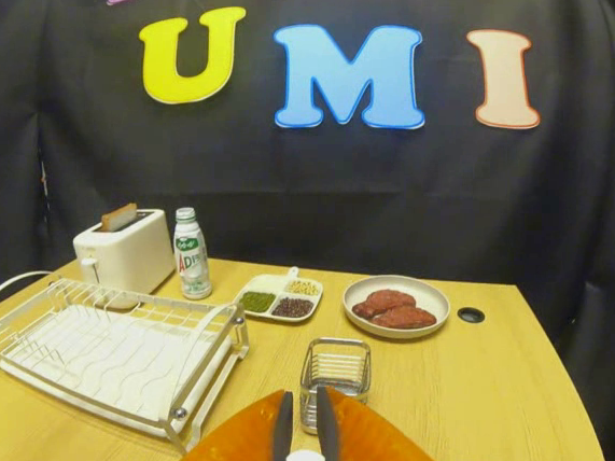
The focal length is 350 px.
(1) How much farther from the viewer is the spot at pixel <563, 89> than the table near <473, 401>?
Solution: By about 276 millimetres.
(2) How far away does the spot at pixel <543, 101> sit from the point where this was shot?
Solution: 674 millimetres from the camera.
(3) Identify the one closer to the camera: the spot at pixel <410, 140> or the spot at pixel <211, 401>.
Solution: The spot at pixel <211, 401> is the nearer one.
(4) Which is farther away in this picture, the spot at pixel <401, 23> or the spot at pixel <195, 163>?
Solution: I'd go with the spot at pixel <195, 163>.
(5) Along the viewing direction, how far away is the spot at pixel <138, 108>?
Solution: About 837 millimetres.
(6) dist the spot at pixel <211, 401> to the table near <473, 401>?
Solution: Looks like 337 millimetres.
